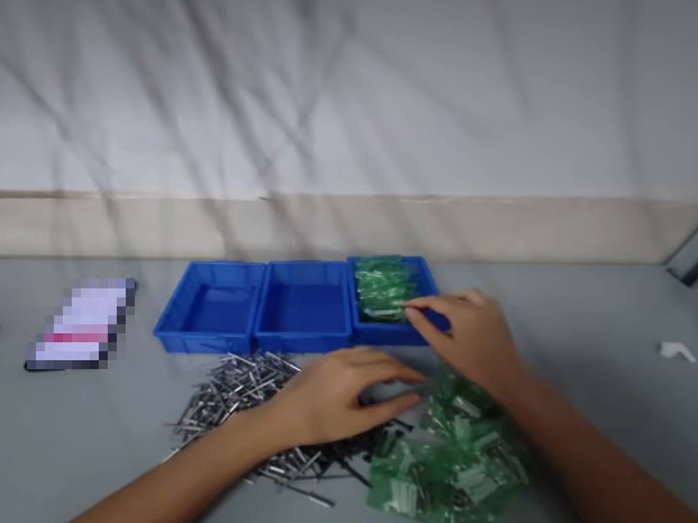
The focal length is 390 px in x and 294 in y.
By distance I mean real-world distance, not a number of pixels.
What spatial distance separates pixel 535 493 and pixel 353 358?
0.585 feet

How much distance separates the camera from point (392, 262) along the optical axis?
0.495m

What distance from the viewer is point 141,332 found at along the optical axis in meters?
0.426

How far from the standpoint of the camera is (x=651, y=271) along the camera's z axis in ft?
1.972

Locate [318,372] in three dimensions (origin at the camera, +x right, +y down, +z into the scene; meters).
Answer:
(-0.025, 0.113, 0.313)

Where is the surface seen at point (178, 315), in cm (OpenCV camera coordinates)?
(-18.9, 8.0, 42.3)

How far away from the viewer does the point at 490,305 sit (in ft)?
1.256

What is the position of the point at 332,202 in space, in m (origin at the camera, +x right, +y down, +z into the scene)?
(-0.023, -0.101, 0.503)

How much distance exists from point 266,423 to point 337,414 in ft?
0.173

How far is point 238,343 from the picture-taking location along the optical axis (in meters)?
0.414

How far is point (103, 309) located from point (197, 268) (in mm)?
127

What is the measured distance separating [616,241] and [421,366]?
0.376 metres

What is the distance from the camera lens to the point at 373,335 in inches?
16.58

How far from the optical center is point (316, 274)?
0.486 m

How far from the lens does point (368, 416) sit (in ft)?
0.995

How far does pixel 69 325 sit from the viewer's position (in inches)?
16.60

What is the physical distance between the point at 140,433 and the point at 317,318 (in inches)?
8.31
